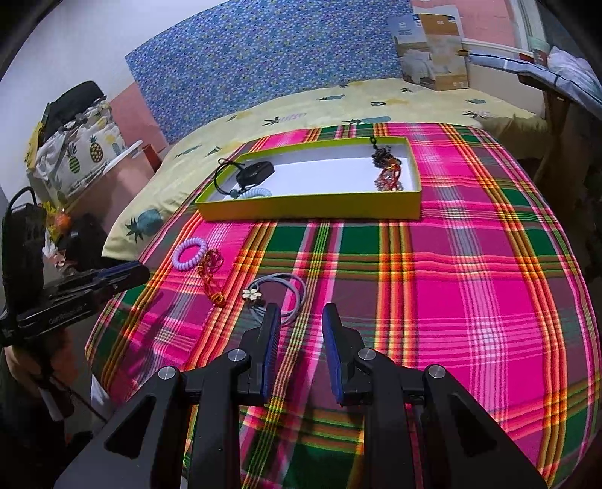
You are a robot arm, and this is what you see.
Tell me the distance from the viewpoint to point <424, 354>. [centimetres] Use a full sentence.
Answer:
Point <424, 354> appears at a camera distance of 12.6 cm.
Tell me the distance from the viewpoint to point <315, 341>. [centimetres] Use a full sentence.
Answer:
Point <315, 341> appears at a camera distance of 15.7 cm.
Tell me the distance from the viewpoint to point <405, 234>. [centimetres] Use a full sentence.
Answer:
Point <405, 234> appears at a camera distance of 20.1 cm.
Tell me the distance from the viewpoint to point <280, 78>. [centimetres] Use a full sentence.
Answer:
Point <280, 78> appears at a camera distance of 115.4 cm.
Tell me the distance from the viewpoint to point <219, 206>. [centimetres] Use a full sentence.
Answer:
Point <219, 206> appears at a camera distance of 27.5 cm.
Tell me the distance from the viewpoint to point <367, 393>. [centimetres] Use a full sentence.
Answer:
Point <367, 393> appears at a camera distance of 6.4 cm.
